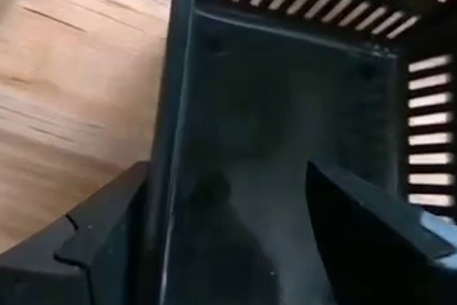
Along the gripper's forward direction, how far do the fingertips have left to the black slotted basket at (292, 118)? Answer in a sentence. The approach depth from the fingertips to the black slotted basket at (292, 118) is about 1.4 inches.
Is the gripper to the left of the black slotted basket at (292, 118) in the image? Yes.
